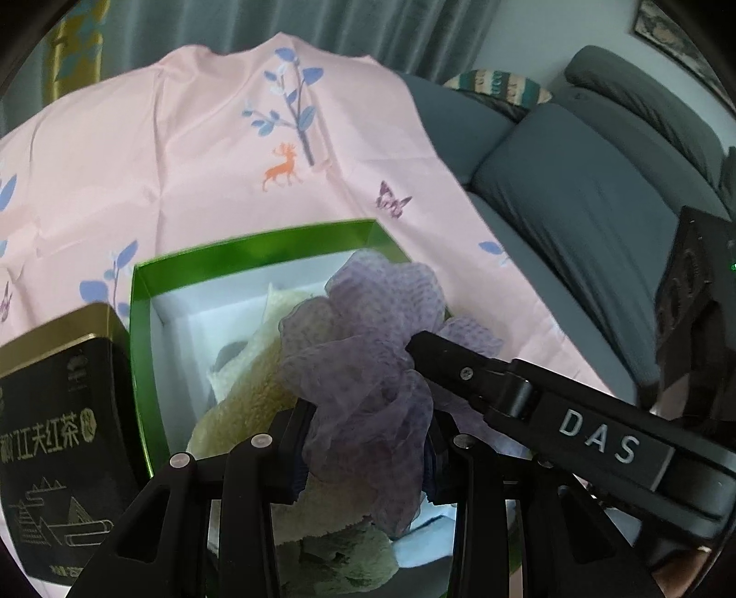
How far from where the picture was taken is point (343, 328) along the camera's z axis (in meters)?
0.113

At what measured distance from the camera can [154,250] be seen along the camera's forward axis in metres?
0.238

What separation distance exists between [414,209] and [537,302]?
0.232m

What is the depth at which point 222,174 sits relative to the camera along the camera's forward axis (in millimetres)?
320

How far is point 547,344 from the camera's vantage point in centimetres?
32.7

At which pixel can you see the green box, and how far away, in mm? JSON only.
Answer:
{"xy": [142, 323], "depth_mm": 141}

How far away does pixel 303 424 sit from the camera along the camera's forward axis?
0.277 ft

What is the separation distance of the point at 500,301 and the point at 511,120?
2.239 feet

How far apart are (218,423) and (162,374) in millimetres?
90

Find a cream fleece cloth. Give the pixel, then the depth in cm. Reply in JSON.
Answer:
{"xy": [249, 405], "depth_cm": 11.2}

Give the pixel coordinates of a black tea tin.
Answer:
(56, 451)

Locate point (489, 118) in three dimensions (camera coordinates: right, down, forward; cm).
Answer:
(33.5, -52.6, 57.4)

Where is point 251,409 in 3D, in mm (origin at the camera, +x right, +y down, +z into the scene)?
(-49, 41, 112)

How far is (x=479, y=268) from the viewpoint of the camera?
370 mm

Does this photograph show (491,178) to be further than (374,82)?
Yes

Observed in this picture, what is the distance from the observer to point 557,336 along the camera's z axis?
1.129 ft

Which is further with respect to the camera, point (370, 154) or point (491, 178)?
point (491, 178)

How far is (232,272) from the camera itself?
7.88 inches

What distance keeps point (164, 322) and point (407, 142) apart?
43.1 centimetres

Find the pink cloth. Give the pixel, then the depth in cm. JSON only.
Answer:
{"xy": [184, 161], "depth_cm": 29.7}

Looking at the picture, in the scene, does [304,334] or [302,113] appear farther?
[302,113]
